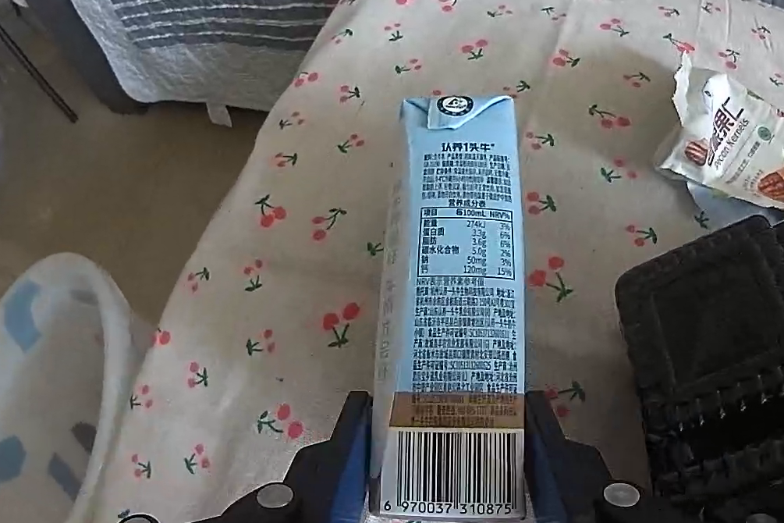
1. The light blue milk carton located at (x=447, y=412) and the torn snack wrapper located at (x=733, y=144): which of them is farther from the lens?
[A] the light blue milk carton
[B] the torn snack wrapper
B
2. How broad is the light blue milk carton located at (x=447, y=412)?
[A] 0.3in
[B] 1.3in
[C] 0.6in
B
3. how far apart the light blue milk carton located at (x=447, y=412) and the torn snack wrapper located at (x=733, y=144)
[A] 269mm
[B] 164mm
B
